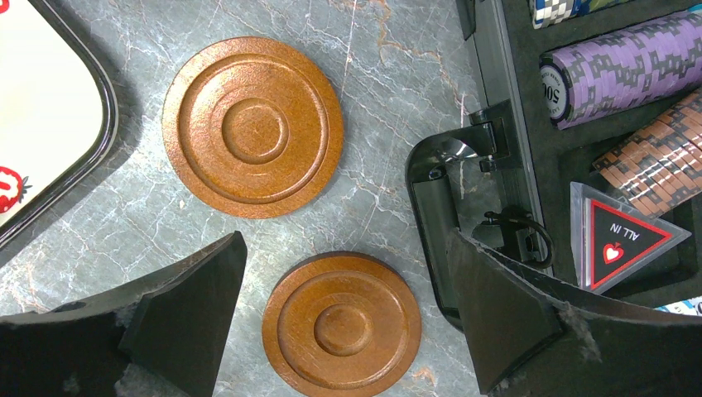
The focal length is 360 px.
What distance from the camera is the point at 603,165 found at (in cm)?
18.3

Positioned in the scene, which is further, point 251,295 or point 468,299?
point 251,295

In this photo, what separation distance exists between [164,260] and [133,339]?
189 mm

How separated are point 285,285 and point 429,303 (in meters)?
0.102

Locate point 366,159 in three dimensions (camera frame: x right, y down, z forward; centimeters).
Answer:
(1.1, -2.7, 23.5)

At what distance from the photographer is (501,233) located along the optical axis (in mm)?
215

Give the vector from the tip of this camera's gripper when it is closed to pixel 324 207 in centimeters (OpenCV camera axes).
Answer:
(-1.5, -1.2, 9.0)

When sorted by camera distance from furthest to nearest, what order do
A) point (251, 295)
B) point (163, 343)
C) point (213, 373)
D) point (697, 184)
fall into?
point (251, 295)
point (697, 184)
point (213, 373)
point (163, 343)

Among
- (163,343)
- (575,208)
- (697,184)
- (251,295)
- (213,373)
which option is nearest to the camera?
(163,343)

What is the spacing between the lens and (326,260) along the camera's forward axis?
0.236 metres

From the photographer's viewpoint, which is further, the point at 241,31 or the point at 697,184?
the point at 241,31

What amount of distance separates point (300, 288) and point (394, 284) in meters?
0.063

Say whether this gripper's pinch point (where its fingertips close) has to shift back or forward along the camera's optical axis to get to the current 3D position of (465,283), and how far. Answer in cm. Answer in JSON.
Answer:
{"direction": "back", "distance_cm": 2.3}

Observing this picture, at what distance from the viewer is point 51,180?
0.736ft

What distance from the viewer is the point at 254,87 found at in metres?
0.216

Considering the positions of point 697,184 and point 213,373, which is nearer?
point 213,373

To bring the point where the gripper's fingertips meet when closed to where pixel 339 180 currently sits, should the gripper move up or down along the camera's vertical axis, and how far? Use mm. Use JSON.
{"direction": "up", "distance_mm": 29}

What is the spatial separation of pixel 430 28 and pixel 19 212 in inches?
11.03

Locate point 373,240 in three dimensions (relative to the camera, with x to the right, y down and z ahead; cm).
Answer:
(1.7, 2.8, 24.5)

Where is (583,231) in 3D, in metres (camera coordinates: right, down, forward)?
(0.131, 0.018, 0.199)

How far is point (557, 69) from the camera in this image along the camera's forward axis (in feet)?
0.565

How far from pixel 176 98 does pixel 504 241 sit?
21.5cm

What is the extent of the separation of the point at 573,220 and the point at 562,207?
1.1 centimetres

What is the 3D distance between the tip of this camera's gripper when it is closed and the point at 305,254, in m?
0.102

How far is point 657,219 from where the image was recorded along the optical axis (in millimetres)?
197

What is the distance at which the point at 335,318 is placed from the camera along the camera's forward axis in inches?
9.78

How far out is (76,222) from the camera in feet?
0.772
